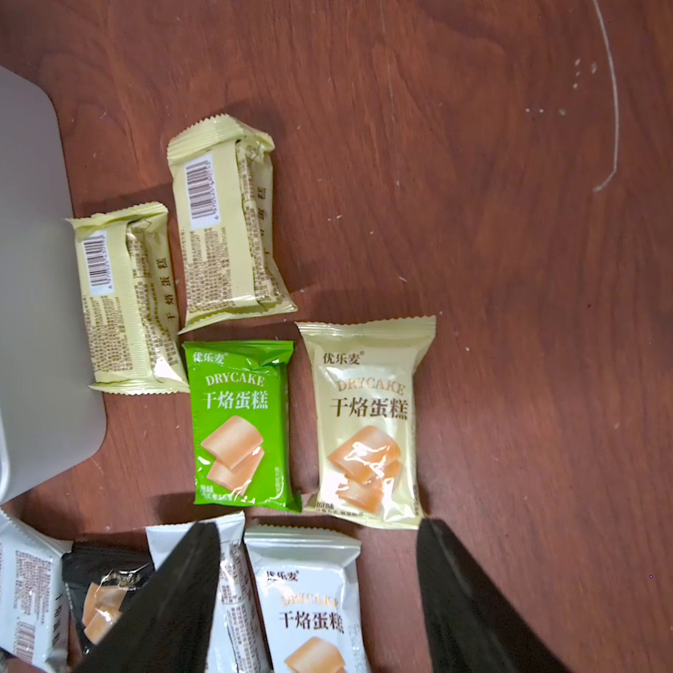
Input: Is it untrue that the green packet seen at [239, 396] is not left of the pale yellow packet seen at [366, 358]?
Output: yes
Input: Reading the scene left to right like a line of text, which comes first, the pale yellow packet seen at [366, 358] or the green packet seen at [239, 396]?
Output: the green packet
